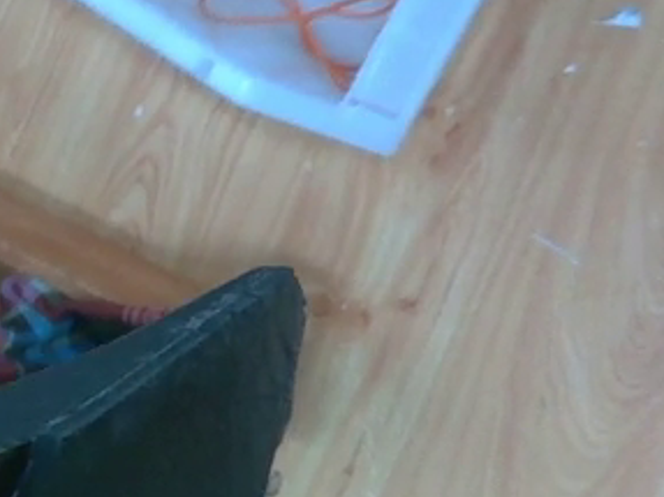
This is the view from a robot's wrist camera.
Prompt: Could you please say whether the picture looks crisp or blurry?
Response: The picture looks rather soft and blurry, with little fine detail.

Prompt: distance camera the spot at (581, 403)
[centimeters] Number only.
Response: 39.3

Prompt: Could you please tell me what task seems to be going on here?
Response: It looks like things may be being tidied up from the floor, though the photo alone doesn't make the task certain.

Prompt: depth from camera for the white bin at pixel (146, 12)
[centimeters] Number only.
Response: 35.1

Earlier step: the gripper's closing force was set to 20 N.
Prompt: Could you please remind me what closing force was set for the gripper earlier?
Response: The gripper's closing force was set to 20 N.

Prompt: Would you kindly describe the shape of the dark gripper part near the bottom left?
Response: It is a wedge-like shape that narrows to a blunt, rounded tip.

